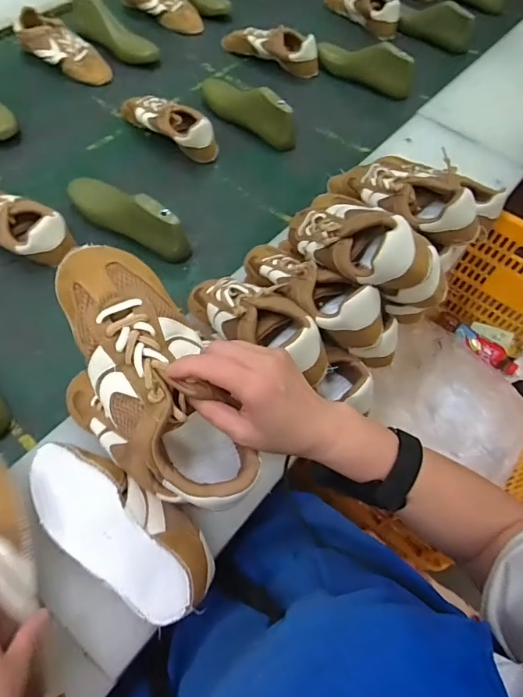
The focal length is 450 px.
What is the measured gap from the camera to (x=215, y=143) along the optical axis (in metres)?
0.865

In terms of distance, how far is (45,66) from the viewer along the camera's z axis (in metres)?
0.965

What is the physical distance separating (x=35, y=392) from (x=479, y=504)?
564 millimetres

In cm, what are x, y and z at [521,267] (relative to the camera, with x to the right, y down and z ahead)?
(58.8, -18.4, 100.9)

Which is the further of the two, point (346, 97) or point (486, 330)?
point (486, 330)

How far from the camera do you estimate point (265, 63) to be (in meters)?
1.057

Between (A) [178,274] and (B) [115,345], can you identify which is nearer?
(B) [115,345]

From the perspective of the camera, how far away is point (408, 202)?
0.616m

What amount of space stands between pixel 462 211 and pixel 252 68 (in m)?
0.740

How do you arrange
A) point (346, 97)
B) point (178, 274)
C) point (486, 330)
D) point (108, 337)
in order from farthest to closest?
1. point (486, 330)
2. point (346, 97)
3. point (178, 274)
4. point (108, 337)

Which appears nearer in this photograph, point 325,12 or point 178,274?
point 178,274

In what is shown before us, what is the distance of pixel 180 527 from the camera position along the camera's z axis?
45.7 centimetres

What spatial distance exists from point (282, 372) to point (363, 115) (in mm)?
866

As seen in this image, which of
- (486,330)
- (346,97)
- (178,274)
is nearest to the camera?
(178,274)

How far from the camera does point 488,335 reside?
3.682ft

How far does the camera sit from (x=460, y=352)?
3.440ft

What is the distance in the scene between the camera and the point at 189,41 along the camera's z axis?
1069 mm

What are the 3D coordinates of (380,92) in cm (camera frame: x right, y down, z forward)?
(26.5, -57.0, 99.3)

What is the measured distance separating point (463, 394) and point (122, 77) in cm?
101.3

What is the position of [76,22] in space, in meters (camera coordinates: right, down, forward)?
(-0.410, -0.720, 0.987)

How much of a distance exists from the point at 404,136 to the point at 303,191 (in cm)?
23.9

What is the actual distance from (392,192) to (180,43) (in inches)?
30.28

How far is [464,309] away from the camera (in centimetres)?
118.9
